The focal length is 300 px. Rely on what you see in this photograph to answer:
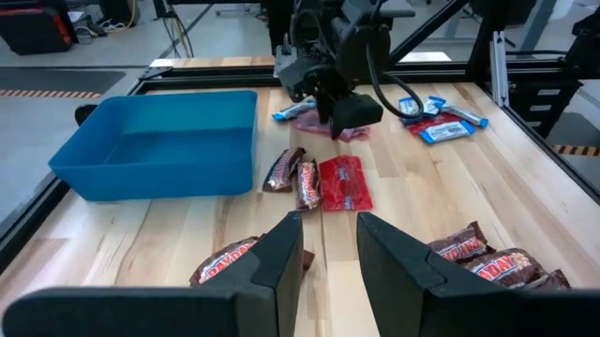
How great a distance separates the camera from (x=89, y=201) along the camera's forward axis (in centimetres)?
41.1

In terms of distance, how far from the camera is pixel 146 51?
3.192m

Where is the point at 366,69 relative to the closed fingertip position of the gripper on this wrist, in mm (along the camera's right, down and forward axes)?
(62, -135, 236)

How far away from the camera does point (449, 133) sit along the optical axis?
50.3 cm

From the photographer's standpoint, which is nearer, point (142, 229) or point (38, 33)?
point (142, 229)

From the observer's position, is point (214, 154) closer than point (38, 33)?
Yes

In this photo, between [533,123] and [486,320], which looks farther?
[533,123]

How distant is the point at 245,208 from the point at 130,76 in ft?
9.584

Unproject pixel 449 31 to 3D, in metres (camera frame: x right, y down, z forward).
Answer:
(1.554, -1.484, 3.186)

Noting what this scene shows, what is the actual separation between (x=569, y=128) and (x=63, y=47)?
459.9 centimetres

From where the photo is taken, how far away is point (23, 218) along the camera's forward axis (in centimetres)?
37.0

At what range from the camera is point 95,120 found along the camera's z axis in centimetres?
45.8

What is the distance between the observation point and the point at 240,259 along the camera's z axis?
0.070m

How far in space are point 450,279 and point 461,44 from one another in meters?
3.681

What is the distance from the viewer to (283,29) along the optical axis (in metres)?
0.816

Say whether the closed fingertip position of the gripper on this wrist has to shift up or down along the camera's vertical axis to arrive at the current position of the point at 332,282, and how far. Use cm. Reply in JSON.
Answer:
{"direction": "down", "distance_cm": 9.8}

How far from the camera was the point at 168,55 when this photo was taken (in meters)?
3.093

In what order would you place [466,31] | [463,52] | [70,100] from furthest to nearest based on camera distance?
[466,31] → [463,52] → [70,100]

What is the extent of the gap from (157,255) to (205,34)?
3.632m

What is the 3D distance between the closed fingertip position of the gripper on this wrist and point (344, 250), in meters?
0.253

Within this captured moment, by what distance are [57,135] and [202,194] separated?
7.410ft

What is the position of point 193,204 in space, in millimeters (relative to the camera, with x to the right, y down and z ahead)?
(-146, 44, 406)

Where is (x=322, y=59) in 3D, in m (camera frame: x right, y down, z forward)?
(0.028, -0.159, 0.431)

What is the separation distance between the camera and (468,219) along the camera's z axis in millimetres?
379

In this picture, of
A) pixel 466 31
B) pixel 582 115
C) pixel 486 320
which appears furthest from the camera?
pixel 466 31

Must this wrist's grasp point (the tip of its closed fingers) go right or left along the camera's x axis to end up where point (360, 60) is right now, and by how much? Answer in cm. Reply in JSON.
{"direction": "right", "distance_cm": 5.4}

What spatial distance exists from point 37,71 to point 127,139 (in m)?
3.315
